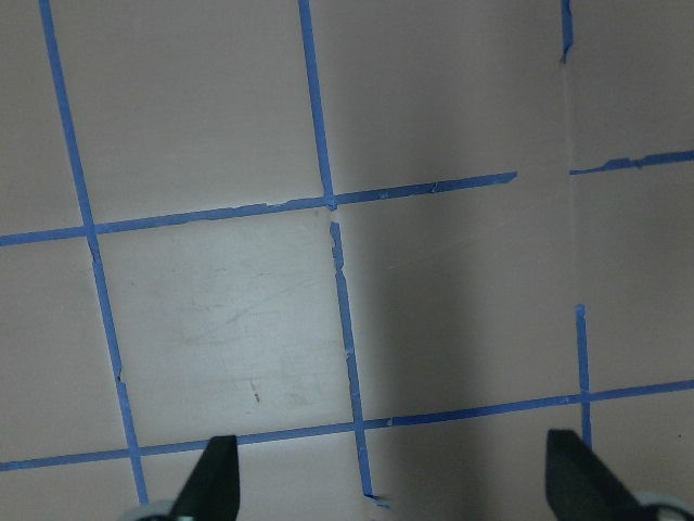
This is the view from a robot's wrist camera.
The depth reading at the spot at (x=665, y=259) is fifty-one centimetres.
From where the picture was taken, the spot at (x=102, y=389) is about fifty-three centimetres away.
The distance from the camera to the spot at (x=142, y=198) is fifty centimetres.
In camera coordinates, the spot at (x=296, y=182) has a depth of fifty centimetres.
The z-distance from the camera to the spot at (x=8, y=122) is forty-eight centimetres.
